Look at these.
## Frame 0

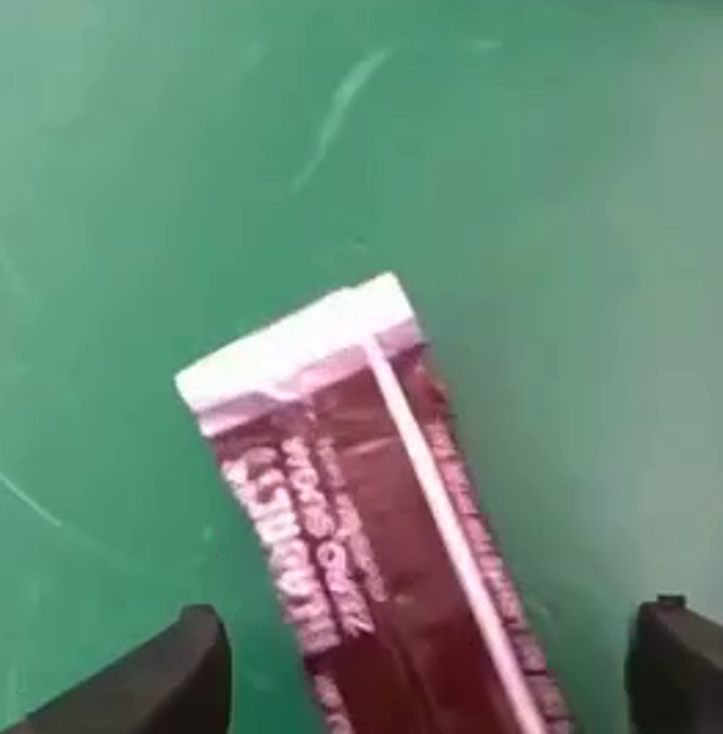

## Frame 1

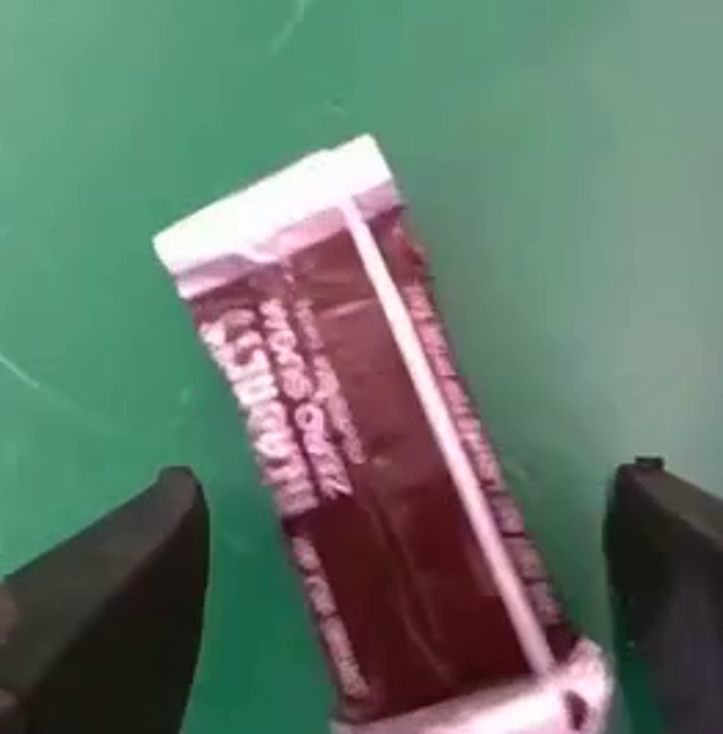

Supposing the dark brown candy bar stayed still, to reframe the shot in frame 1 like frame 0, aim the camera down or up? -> up
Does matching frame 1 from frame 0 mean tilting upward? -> no
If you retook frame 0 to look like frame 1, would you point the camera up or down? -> down
